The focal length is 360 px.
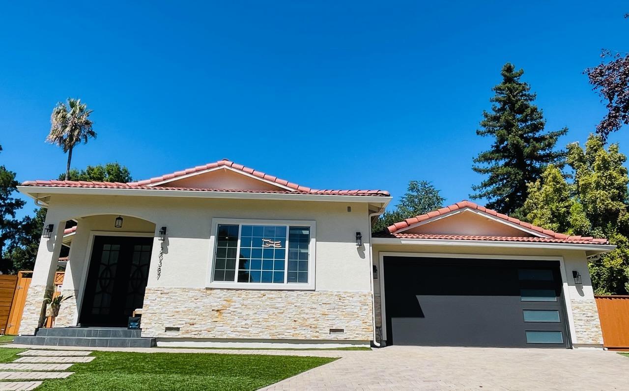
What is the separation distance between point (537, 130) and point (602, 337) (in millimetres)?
20184

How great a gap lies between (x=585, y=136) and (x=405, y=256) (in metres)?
15.9

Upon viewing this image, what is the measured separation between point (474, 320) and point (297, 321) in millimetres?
5018

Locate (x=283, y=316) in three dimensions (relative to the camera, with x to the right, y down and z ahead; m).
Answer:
(-0.78, 3.02, 9.01)

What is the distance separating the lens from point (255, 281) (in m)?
9.26

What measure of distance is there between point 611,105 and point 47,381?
36.4ft

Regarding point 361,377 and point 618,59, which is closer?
point 361,377

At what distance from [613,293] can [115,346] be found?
19.1m

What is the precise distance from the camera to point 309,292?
916 cm

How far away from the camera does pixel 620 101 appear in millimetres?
7188

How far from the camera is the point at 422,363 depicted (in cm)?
703

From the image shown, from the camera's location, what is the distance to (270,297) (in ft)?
29.8

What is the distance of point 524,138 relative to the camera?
86.4 ft

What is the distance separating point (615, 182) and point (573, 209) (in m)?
2.05

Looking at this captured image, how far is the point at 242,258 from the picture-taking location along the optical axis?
941cm

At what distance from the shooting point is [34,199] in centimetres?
970

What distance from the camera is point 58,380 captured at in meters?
5.27

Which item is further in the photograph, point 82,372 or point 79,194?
point 79,194

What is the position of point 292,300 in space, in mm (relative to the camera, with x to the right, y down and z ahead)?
(-552, 2646, 9102)

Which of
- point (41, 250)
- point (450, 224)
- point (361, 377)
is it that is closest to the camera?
point (361, 377)

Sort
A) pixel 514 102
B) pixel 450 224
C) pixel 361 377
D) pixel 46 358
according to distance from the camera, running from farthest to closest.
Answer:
pixel 514 102 > pixel 450 224 > pixel 46 358 > pixel 361 377

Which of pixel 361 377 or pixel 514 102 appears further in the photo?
pixel 514 102

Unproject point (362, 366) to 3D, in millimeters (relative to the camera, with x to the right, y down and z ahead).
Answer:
(885, 3131, 6598)
